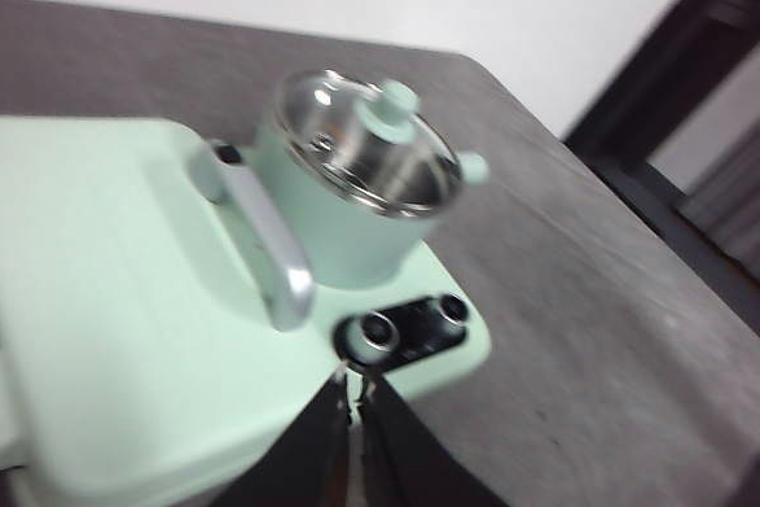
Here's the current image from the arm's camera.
The gap between the jaw tips and the pot located at column 333, row 230 is about 285 mm.
